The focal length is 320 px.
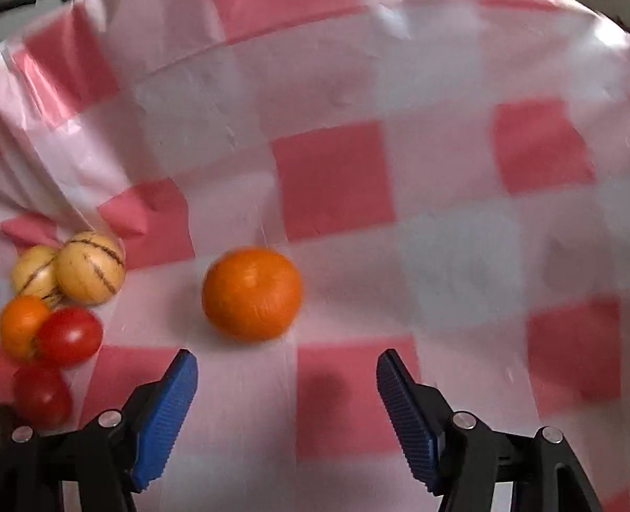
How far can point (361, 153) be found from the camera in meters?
0.146

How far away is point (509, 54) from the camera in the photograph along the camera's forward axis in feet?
0.361

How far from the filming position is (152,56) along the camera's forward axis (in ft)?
0.351

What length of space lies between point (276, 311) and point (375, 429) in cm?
6.4

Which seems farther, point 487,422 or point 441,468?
point 487,422

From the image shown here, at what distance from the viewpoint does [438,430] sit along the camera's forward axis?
0.065m

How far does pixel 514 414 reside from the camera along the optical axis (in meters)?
0.112

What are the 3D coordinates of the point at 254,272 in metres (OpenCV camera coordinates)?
(-0.025, 0.006, 0.130)

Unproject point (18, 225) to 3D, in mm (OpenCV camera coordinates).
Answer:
(-215, -27, 161)

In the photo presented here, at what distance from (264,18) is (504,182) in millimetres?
127

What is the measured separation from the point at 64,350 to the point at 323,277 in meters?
0.141

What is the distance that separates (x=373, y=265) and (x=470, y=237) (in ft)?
0.161

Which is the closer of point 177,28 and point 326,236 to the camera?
point 177,28

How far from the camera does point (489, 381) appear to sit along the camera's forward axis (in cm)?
12.5

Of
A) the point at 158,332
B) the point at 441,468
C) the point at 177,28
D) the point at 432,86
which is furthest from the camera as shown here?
the point at 158,332

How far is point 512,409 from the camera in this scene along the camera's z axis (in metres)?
0.114

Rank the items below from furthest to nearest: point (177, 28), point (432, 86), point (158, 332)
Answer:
point (158, 332), point (432, 86), point (177, 28)

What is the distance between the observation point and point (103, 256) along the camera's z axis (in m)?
0.156

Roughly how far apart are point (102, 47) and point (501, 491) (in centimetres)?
25.7

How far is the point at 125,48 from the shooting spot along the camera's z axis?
0.102 meters

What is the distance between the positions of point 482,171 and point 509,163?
16 millimetres

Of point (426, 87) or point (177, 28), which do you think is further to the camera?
point (426, 87)

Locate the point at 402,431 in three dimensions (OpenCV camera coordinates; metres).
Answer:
(0.025, 0.048, 0.078)
